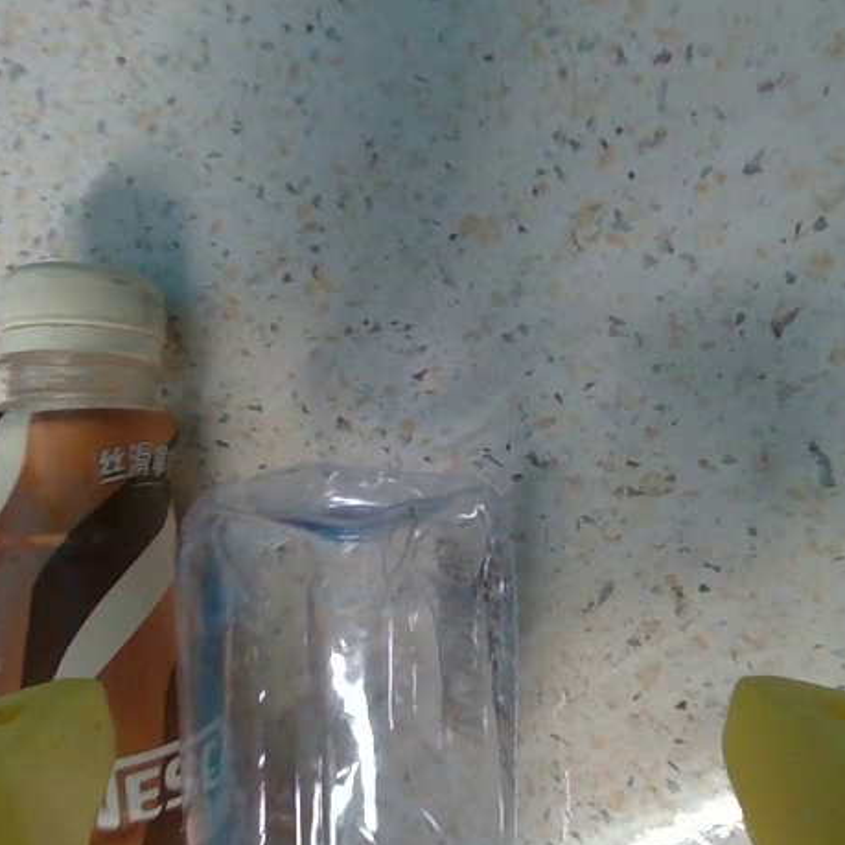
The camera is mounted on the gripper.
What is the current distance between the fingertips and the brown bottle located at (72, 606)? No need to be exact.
About 70 mm
